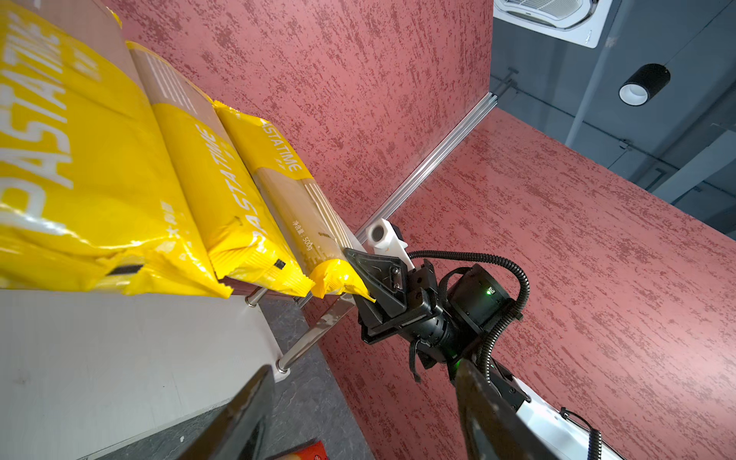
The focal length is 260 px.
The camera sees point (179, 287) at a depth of 0.110 meters.
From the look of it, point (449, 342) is 0.303 meters from the camera.
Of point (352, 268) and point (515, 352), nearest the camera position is point (352, 268).
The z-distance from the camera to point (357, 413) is 0.781 meters.
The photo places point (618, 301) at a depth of 0.608 meters.
